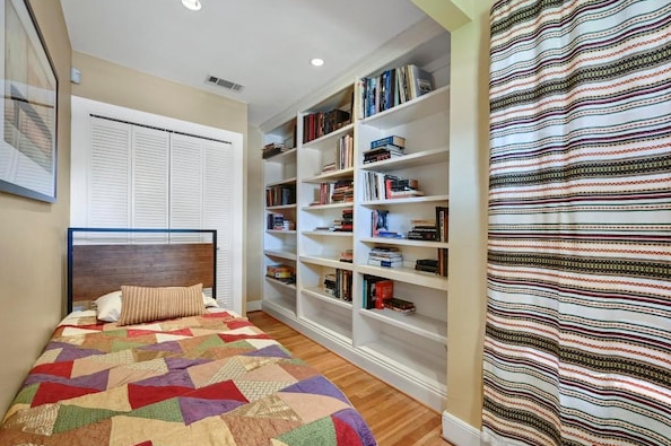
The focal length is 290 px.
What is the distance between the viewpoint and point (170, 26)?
192 cm

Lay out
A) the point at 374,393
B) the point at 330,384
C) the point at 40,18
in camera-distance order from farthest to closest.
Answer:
the point at 374,393 > the point at 40,18 > the point at 330,384

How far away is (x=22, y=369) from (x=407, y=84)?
251 cm

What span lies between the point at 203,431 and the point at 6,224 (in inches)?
37.0

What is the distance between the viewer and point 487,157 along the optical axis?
56.1 inches

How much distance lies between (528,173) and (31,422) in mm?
1889

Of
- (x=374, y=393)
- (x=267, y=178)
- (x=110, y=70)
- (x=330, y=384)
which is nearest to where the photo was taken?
(x=330, y=384)

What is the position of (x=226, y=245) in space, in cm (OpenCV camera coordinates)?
(-109, 23, 288)

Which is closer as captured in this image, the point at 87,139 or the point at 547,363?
the point at 547,363

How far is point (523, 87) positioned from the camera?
1255 millimetres

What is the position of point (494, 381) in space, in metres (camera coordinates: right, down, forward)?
(0.70, 0.70, 1.32)

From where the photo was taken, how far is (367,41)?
6.88 ft

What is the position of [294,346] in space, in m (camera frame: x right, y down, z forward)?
(-0.39, 1.15, 2.72)

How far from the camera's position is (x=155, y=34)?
2.00 m

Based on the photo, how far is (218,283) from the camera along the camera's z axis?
2.79 metres

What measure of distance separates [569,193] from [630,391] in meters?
0.68

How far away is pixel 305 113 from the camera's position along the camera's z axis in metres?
3.06

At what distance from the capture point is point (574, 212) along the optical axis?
110 centimetres

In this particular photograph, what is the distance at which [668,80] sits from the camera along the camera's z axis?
36.9 inches

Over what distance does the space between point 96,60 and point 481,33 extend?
2.75 meters

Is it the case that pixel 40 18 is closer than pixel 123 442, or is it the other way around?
pixel 123 442

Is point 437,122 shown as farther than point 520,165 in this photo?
Yes

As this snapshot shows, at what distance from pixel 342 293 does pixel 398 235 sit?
0.75m
